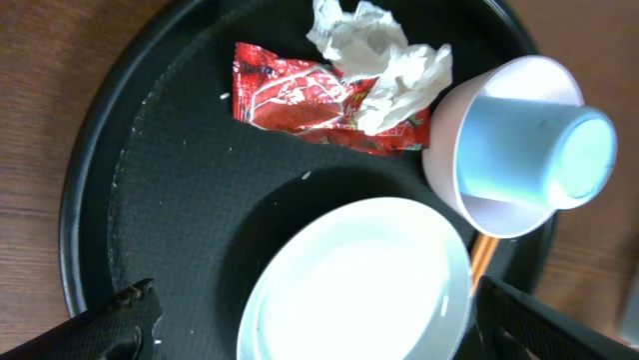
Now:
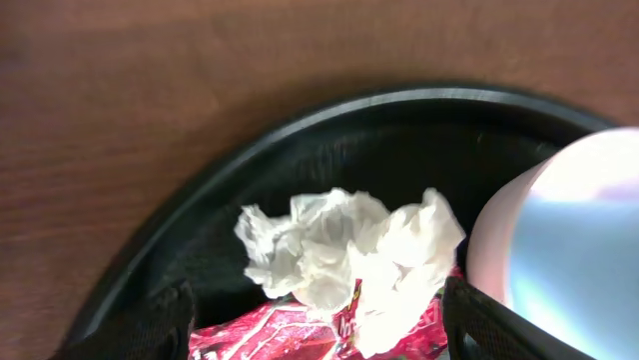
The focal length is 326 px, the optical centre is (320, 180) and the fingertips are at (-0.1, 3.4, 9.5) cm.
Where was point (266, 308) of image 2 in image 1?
[313, 64]
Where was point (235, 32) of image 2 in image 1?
out of view
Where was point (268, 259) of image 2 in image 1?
[327, 33]
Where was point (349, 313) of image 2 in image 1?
[355, 103]
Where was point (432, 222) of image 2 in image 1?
[440, 63]
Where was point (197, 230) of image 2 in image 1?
out of view
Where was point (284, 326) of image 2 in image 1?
[316, 84]
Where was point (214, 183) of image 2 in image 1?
out of view
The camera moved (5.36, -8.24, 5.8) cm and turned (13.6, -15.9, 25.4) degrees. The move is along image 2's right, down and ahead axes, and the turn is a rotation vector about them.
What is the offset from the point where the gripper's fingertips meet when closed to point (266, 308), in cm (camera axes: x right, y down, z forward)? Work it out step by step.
Match in image 1: (313, 64)
Lens distortion: small
Corrected for the turn = (313, 64) rotated by (-13.6, 15.9, -25.4) degrees = (369, 137)
Parallax in y = 137 - 308 = -171 px
Pixels from centre = 137 - 180 = -43 px
Depth = (focal length * move down - pixels from centre * move ahead) / parallax = (326 * (-8.24) - (-43) * 5.8) / (-171) = (-2686.24 - (-249.4)) / (-171) = -2436.84 / (-171) = 14.3 cm
Right of the camera = (x - centre x) * depth / focal length = (266 - 320) * 14.3 / 326 = -2.4 cm
Down from the camera = (y - centre y) * depth / focal length = (308 - 180) * 14.3 / 326 = 5.6 cm
Offset = (right, down, depth) - fingertips = (-2.4, 5.6, 14.3) - (-0.1, 3.4, 9.5) = (-2.3, 2.2, 4.8) cm
Would the fingertips close on that exact spot? no
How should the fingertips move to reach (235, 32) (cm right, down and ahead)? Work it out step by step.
Match in image 1: out of view, so can't triangulate
Depth by eye: about 17.8 cm
Right of the camera = (x - centre x) * depth / focal length = (235 - 320) * 17.8 / 326 = -4.6 cm
Down from the camera = (y - centre y) * depth / focal length = (32 - 180) * 17.8 / 326 = -8.1 cm
Offset = (right, down, depth) - fingertips = (-4.6, -8.1, 17.8) - (-0.1, 3.4, 9.5) = (-4.5, -11.5, 8.3) cm
Would the fingertips close on that exact spot? no
